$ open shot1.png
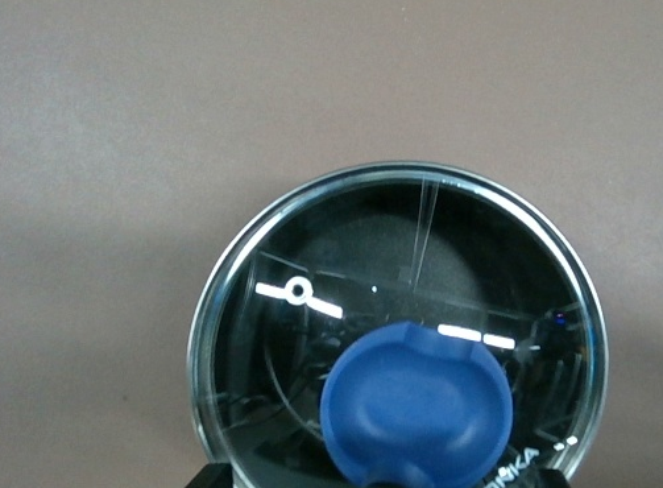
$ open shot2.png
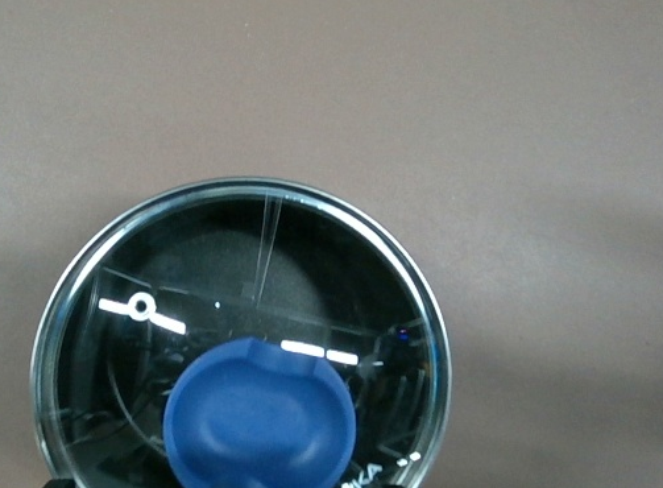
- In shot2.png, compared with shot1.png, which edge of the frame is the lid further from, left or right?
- Right
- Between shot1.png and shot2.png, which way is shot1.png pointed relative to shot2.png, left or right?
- Left
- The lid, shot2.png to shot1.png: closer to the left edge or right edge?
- Right edge
